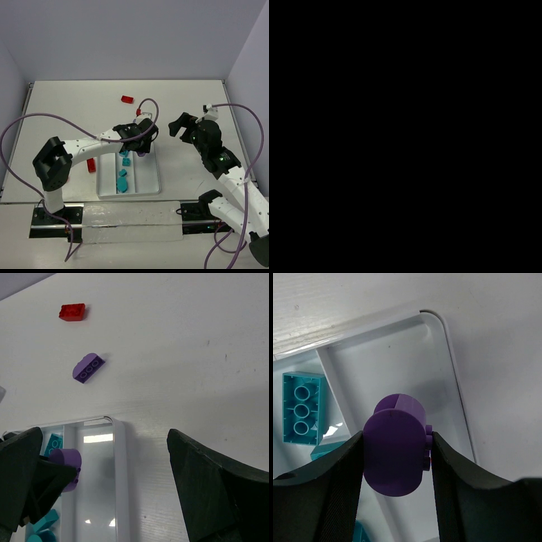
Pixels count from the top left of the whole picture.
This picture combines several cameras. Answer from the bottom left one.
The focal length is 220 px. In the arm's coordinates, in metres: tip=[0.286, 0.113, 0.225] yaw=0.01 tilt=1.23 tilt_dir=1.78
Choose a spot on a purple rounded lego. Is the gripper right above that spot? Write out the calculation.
Purple rounded lego: pixel (88, 367)
Spot straight below the gripper: (179, 456)
Error right in the image ≈ -0.146 m
Error up in the image ≈ 0.168 m
Image right, in the arm's axes = (cos(yaw), sin(yaw)) = (cos(0.01), sin(0.01)) = (1.000, 0.010)
Image up, in the arm's axes = (-sin(yaw), cos(yaw)) = (-0.010, 1.000)
Move = error right × image right + error up × image up = -0.146 × (1.000, 0.010) + 0.168 × (-0.010, 1.000) = (-0.148, 0.167) m
Target = tip + move = (0.286, 0.113) + (-0.148, 0.167) = (0.138, 0.280) m
Distance to move = √((-0.148)² + 0.167²) = 0.223 m
Lined up (within 0.02 m)? 0.223 ≥ 0.02, so no
